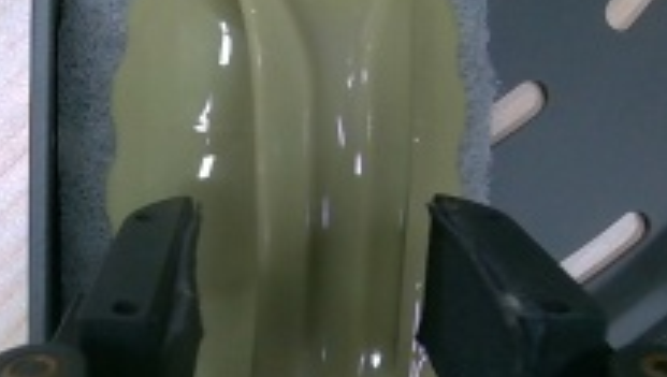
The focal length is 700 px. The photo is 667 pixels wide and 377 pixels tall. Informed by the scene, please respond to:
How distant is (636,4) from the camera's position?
0.167 m

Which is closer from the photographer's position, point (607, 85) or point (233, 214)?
point (233, 214)

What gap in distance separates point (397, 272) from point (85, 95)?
0.057 meters

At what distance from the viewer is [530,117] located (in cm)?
16.5

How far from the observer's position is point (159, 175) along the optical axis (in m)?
0.099

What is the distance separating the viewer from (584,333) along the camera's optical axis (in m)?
0.074

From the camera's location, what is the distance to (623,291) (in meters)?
0.174

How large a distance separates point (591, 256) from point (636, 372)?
0.105 meters

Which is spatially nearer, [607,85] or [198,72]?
[198,72]

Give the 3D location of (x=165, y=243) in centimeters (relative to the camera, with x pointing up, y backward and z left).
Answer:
(-0.6, -8.1, 2.0)

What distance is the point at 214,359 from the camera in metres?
0.096

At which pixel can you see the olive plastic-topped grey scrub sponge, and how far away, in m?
(288, 194), 0.092 m

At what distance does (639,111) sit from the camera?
0.557 ft

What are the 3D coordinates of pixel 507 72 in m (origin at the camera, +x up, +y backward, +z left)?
(0.026, -0.162, -0.038)

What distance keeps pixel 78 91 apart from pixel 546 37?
104mm

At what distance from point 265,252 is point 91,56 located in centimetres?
4.6

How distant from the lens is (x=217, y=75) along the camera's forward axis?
95mm
